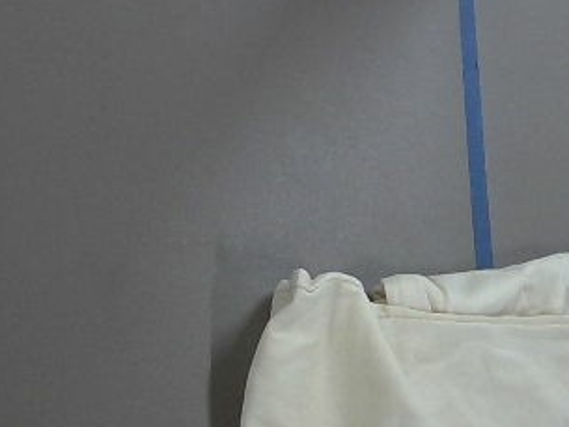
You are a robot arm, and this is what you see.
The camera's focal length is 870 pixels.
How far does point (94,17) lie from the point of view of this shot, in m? 0.384 m
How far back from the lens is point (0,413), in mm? 307 mm
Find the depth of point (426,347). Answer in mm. 382 mm
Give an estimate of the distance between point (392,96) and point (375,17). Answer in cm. 4.7 cm
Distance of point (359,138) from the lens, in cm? 41.6 cm
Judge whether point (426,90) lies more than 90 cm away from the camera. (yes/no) No
